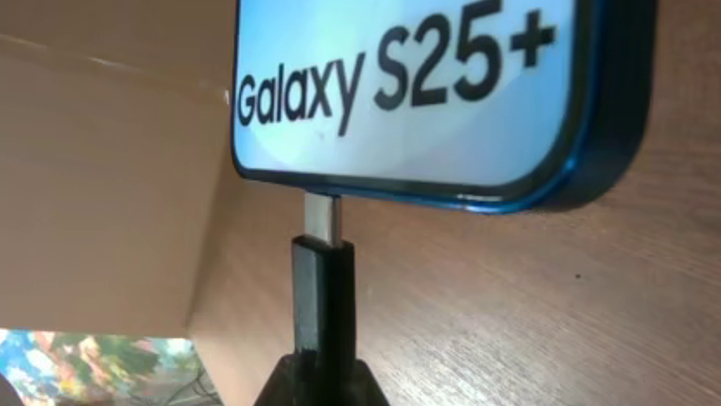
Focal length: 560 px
From the viewpoint of this photo, the phone seen at x=425, y=25 is 63 millimetres away.
Measured from the camera, the point at x=298, y=51 is 84 millimetres away.
The estimated distance from the point at x=664, y=78 to the phone seen at x=425, y=25 is 271 millimetres.
Checking the point at x=669, y=212 against the point at x=59, y=245, the one with less depth is the point at x=669, y=212.
The segment joining the point at x=669, y=99 and the point at x=59, y=245 has a length of 769 millimetres.
